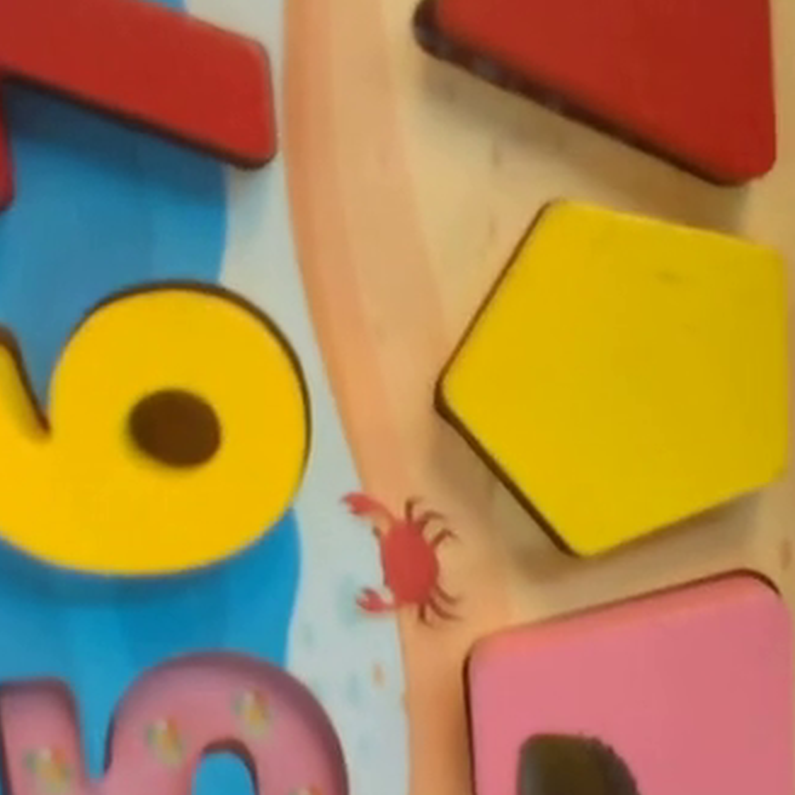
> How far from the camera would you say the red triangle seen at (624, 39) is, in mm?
Maybe 141 millimetres.
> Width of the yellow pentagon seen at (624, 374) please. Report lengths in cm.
It measures about 3.4 centimetres.
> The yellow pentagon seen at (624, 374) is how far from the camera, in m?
Somewhere near 0.147 metres.
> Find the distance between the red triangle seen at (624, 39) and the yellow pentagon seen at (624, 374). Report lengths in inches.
Around 1.2 inches.
